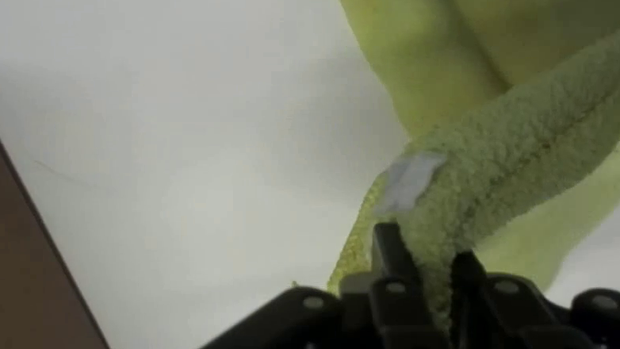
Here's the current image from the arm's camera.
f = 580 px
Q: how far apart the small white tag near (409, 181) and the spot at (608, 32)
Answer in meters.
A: 0.125
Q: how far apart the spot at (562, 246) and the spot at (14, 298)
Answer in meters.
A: 0.293
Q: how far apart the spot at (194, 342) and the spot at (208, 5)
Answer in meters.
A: 0.202
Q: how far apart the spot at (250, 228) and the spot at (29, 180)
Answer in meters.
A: 0.147
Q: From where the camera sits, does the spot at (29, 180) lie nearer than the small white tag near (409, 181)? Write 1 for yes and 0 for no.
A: 0
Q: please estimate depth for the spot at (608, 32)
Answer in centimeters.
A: 23.3
